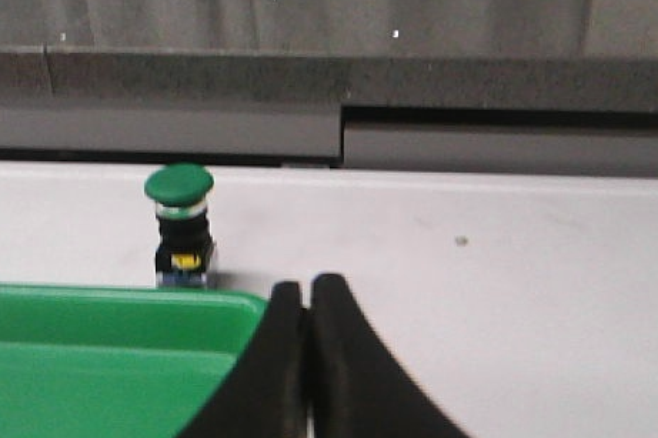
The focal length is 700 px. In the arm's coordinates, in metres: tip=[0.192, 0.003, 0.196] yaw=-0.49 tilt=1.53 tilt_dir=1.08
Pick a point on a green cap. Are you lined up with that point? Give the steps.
Green cap: at (181, 184)
Where the gripper would land, going straight down: below the picture
Gap right in the picture ~ -0.073 m
Gap up in the picture ~ 0.251 m
Picture right, in the arm's axes = (cos(yaw), sin(yaw)) = (cos(-0.49), sin(-0.49)) = (0.882, -0.471)
Picture up, in the arm's axes = (-sin(yaw), cos(yaw)) = (0.471, 0.882)
Move = gap right * picture right + gap up * picture up = -0.073 * (0.882, -0.471) + 0.251 * (0.471, 0.882) = (0.054, 0.256) m
Goal = tip + move = (0.192, 0.003) + (0.054, 0.256) = (0.246, 0.259) m
Distance to move = sqrt(0.054**2 + 0.256**2) = 0.262 m
Lined up (within 0.02 m)? 0.262 >= 0.02, so no
